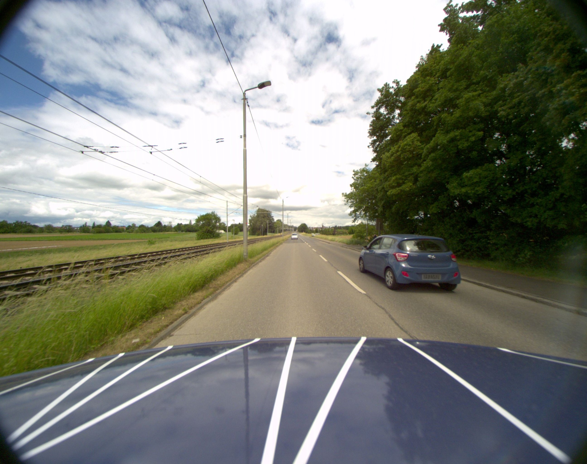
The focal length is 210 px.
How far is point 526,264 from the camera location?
8.85 metres

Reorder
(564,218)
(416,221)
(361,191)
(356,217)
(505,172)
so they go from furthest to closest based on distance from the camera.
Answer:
(361,191), (356,217), (416,221), (505,172), (564,218)

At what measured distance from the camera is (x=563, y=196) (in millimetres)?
6403

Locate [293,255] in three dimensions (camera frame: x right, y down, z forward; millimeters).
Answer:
(-96, 1578, 15323)

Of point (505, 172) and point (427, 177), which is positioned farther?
point (427, 177)

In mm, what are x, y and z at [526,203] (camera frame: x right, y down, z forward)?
(8598, -1131, 7632)

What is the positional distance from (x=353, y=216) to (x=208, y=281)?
20.5 meters

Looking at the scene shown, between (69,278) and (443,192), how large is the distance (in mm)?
17360

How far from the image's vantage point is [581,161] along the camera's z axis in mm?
5854

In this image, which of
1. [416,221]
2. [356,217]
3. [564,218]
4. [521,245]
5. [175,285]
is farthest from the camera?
[356,217]

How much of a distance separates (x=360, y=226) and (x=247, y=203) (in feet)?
88.5

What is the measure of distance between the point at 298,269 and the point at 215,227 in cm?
5826

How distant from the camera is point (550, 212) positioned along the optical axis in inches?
289

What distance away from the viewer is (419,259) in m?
4.32

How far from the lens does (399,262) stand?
4.99 metres

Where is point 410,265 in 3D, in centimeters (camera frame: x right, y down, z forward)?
(255, 68, 454)

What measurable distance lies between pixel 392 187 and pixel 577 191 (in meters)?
6.92

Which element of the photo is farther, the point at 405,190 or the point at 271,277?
the point at 405,190

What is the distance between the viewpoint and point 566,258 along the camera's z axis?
831 centimetres

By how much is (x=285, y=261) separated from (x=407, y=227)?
587 inches

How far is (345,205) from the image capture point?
24103 millimetres

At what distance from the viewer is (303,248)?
21971 mm

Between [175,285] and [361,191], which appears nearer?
[175,285]
